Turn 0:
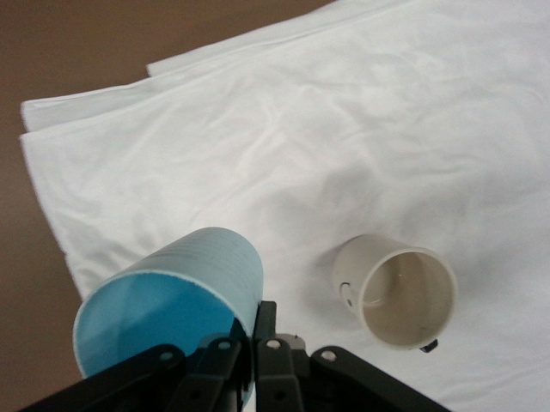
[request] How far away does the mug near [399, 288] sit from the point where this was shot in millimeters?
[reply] about 366 millimeters
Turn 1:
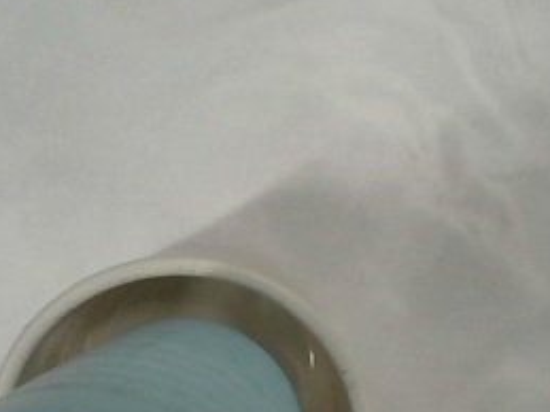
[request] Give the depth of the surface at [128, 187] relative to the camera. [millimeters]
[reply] about 279 millimeters
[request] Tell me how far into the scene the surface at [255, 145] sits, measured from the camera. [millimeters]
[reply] about 277 millimeters
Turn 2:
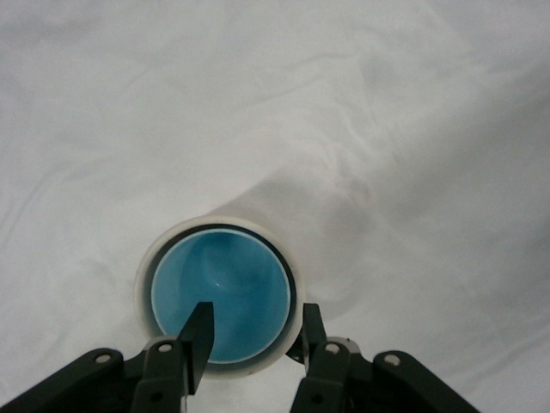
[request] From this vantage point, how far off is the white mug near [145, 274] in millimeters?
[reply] about 180 millimeters
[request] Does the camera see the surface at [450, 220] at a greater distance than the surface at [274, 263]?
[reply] yes
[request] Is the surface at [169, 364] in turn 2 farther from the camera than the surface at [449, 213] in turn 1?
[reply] no
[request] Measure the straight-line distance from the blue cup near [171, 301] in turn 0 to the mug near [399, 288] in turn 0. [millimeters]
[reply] about 260 millimeters
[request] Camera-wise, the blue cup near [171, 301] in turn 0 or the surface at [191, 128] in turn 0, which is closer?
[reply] the blue cup near [171, 301] in turn 0
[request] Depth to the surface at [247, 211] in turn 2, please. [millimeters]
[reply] about 257 millimeters
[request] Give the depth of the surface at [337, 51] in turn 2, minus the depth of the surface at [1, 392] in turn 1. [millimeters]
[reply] 37 millimeters
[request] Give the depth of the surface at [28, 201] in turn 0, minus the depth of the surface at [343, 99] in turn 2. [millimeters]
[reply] 77 millimeters
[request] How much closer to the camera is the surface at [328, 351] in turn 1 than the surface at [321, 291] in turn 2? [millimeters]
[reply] 43 millimeters
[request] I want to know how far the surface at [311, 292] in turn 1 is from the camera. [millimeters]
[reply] about 279 millimeters
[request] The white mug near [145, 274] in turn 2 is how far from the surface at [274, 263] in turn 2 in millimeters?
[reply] about 71 millimeters
